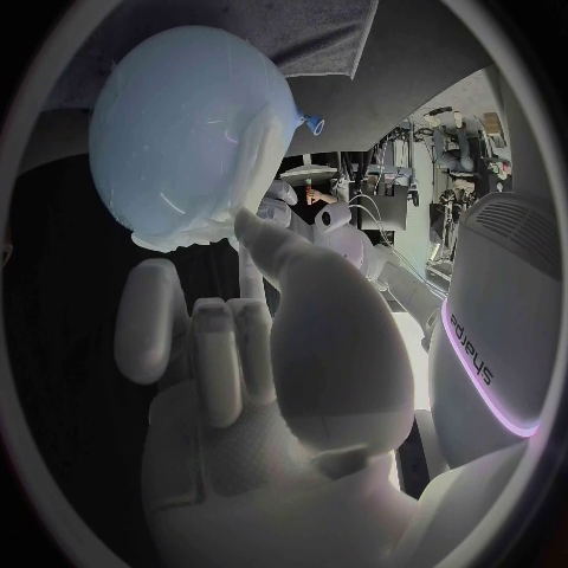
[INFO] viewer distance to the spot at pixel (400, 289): 42 centimetres
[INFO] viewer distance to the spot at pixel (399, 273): 43 centimetres
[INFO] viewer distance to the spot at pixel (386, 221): 118 centimetres
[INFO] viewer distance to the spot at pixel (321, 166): 135 centimetres
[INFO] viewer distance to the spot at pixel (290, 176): 155 centimetres
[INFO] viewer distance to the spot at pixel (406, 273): 41 centimetres
